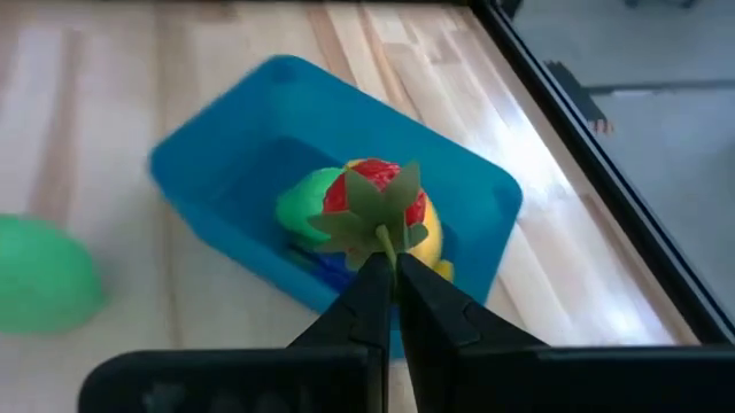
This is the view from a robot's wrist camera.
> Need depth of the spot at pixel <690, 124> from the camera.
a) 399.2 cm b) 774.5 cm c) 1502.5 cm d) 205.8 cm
d
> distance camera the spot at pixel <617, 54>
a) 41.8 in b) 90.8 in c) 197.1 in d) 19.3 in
b
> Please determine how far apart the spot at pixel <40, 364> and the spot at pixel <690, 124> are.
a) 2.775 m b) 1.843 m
a
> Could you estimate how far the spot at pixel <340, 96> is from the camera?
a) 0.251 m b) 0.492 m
a
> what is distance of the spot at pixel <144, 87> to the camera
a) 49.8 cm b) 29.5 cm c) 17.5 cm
b
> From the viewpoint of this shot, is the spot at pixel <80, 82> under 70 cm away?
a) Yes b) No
a
